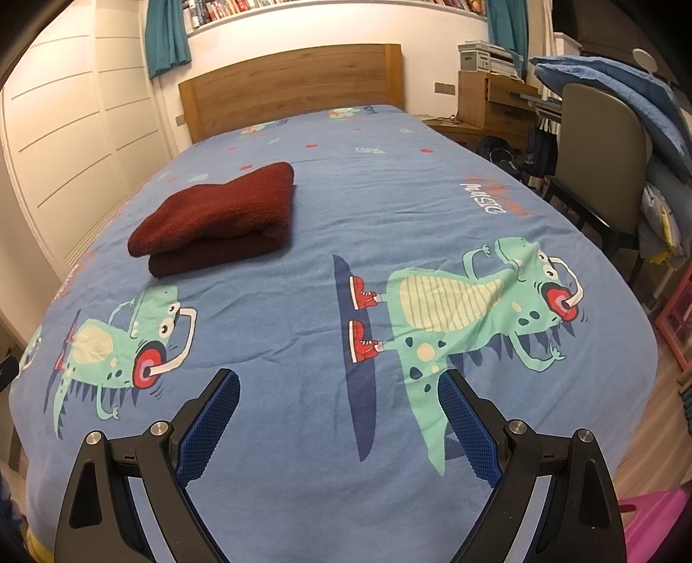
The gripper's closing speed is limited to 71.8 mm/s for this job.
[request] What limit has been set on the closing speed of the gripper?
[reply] The closing speed of the gripper is limited to 71.8 mm/s.
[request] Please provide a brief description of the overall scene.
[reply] The photo shows a bedroom with a large bed covered by a blue sheet printed with green cartoon creatures wearing headphones. A dark red cloth lies folded on the bed, and two gripper fingers with blue pads extend from the bottom of the view. White closet doors stand on the left, while a chair, pillows and wooden furniture are on the right.
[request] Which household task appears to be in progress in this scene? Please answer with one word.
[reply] Folding
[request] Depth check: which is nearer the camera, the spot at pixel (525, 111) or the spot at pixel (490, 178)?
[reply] The spot at pixel (490, 178)
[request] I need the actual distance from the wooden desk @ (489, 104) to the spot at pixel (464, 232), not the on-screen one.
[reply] 155.5 centimeters
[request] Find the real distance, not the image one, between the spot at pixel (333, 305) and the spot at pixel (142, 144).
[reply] 200.4 centimeters
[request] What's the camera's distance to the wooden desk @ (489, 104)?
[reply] 118.8 centimeters
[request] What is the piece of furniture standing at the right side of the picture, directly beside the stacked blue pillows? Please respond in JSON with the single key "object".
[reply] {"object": "chair"}
